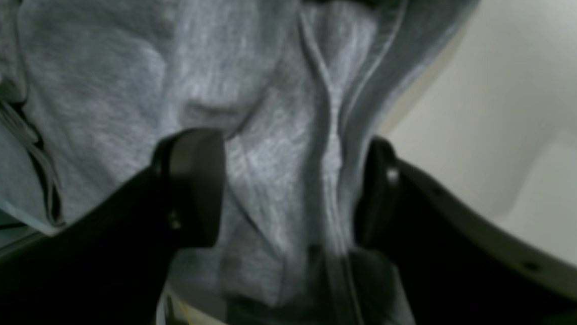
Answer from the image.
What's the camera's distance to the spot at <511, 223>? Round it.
Approx. 9 cm.

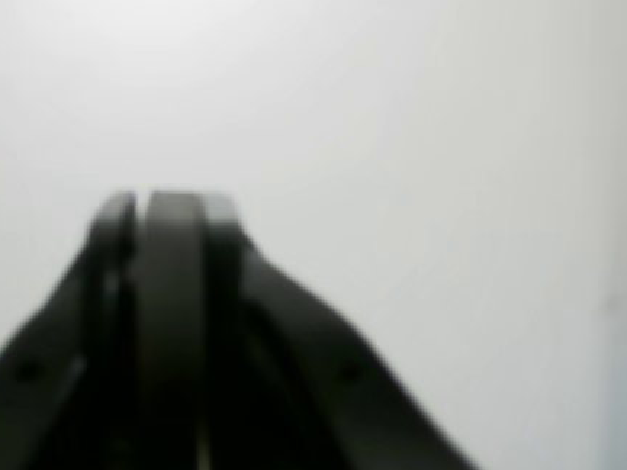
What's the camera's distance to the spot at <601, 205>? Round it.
Approx. 35 cm.

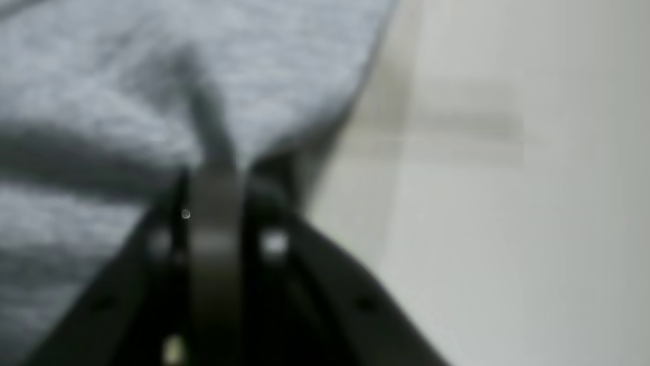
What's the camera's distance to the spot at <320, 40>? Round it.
Approx. 14 cm.

